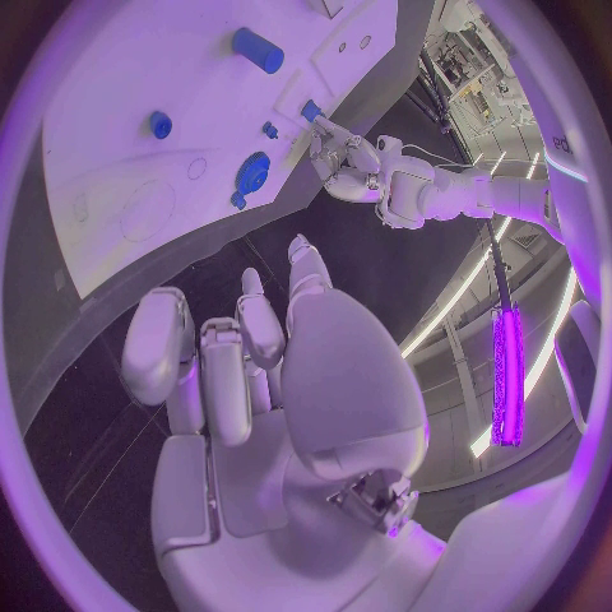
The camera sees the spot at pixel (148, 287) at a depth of 8.0 inches.
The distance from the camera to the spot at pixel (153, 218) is 5.3 inches.
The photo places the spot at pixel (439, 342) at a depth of 81.9 inches.
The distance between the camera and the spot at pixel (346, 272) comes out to 42.9 inches.
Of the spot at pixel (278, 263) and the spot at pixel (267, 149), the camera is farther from the spot at pixel (278, 263).
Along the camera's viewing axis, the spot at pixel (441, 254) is 39.2 inches out.
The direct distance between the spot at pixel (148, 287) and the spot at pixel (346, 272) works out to 41.2 inches.
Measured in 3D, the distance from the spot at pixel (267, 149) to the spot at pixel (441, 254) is 53.1 inches.
